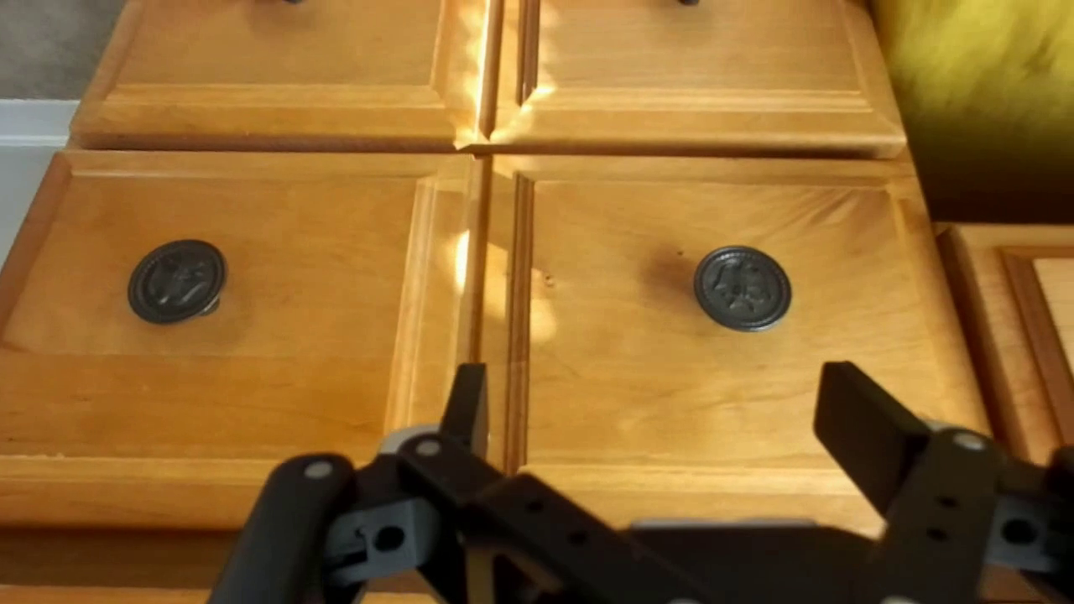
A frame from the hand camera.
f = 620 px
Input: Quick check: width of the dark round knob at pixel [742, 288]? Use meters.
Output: Close to 0.031 meters.
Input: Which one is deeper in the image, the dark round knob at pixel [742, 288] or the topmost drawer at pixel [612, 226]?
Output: Probably the topmost drawer.
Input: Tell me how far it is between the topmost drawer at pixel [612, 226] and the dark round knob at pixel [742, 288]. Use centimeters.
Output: Straight line: 5.5 centimeters.
